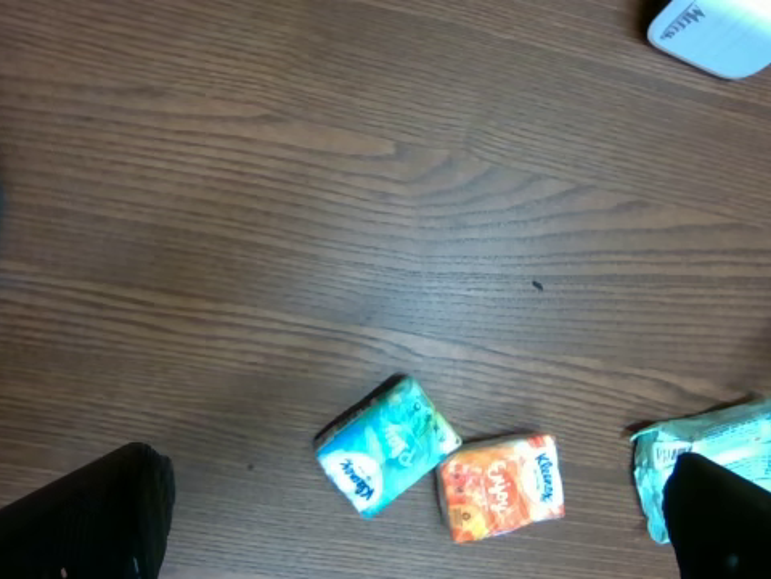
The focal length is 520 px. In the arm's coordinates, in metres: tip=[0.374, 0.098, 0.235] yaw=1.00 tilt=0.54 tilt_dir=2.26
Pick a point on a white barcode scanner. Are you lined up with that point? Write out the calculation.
White barcode scanner: at (723, 34)
Going straight down, the gripper lands at: (342, 363)
Gap right in the image ≈ 0.244 m
Gap up in the image ≈ 0.220 m
Image right, in the arm's axes = (cos(yaw), sin(yaw)) = (cos(1.00), sin(1.00)) = (0.540, 0.841)
Image up, in the arm's axes = (-sin(yaw), cos(yaw)) = (-0.841, 0.540)
Move = gap right × image right + gap up × image up = 0.244 × (0.540, 0.841) + 0.220 × (-0.841, 0.540) = (-0.053, 0.324) m
New position = tip + move = (0.374, 0.098) + (-0.053, 0.324) = (0.321, 0.422) m
Length of the move = √((-0.053)² + 0.324²) = 0.328 m
Lined up (within 0.02 m)? 0.328 ≥ 0.02, so no
